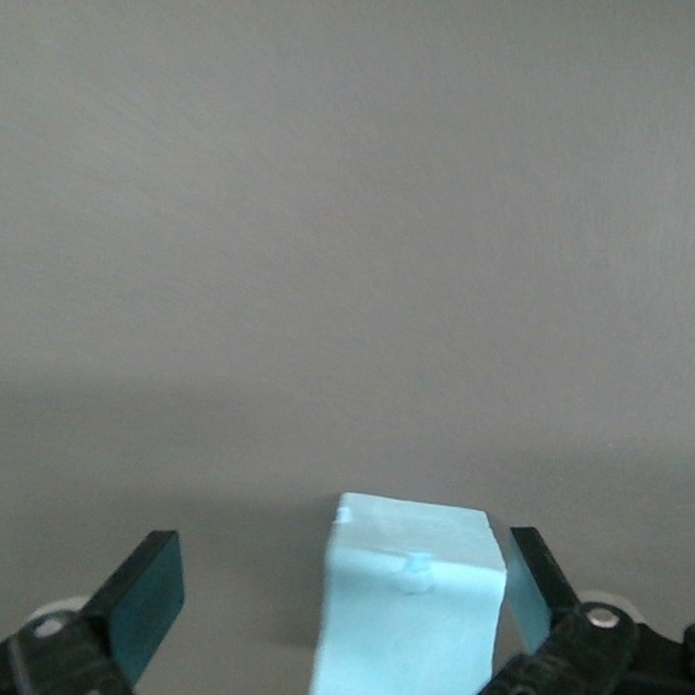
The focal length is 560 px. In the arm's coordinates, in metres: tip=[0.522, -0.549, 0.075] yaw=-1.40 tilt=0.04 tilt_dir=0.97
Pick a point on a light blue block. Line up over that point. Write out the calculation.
Light blue block: at (414, 601)
Going straight down, the gripper lands at: (366, 480)
Error right in the picture: about 0.021 m
Error up in the picture: about -0.027 m
Picture right, in the arm's axes = (cos(yaw), sin(yaw)) = (cos(-1.40), sin(-1.40)) = (0.170, -0.985)
Picture up, in the arm's axes = (-sin(yaw), cos(yaw)) = (0.985, 0.170)
Move = error right * picture right + error up * picture up = 0.021 * (0.170, -0.985) + (-0.027) * (0.985, 0.170) = (-0.023, -0.025) m
Target = tip + move = (0.522, -0.549) + (-0.023, -0.025) = (0.499, -0.574) m
Length of the move = sqrt((-0.023)^2 + (-0.025)^2) = 0.034 m
Already lined up (within 0.02 m)? 0.034 >= 0.02, so no
